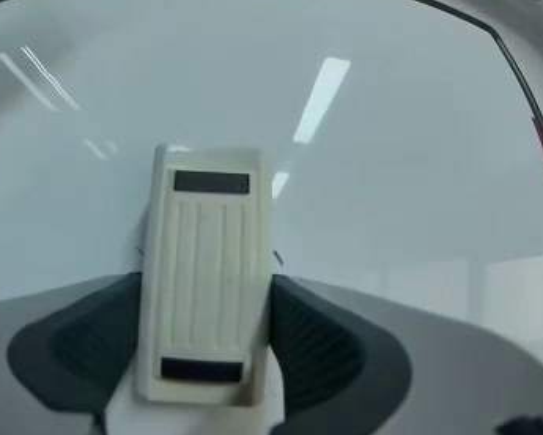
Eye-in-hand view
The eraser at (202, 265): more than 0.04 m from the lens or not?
yes

